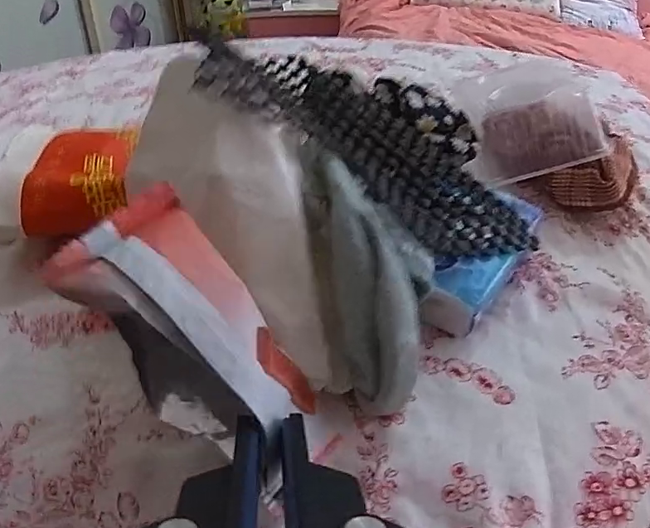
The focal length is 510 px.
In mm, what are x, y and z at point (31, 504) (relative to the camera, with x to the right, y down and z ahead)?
(-85, 70, 119)

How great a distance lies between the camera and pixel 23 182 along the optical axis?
0.19 m

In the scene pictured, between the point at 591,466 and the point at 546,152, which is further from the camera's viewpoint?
the point at 546,152

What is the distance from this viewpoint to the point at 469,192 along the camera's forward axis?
0.619 feet

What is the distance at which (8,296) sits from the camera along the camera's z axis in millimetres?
192

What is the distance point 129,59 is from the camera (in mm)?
478

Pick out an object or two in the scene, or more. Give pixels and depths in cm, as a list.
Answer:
- black dotted strip (357, 135): 17.8 cm
- wicker basket (589, 176): 22.2 cm
- blue tissue pack (477, 280): 17.1 cm
- orange-and-white foil wrapper (183, 284): 10.3 cm
- white paper bag (241, 185): 14.6 cm

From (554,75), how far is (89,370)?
0.26 meters

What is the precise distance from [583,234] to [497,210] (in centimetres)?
7.0

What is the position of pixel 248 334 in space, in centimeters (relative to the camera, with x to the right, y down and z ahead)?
(-1.7, 1.6, 11.3)

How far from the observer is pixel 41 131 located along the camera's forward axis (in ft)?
0.73

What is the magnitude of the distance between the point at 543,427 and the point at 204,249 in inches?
4.50

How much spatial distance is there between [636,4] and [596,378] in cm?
250.8

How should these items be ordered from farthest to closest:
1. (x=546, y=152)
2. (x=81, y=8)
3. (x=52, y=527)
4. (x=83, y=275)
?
(x=81, y=8) > (x=546, y=152) > (x=52, y=527) > (x=83, y=275)

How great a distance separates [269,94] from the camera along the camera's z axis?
0.15m

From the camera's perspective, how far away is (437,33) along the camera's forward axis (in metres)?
1.52

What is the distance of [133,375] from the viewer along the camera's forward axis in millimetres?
160

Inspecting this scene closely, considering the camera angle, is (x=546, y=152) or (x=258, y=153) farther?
(x=546, y=152)
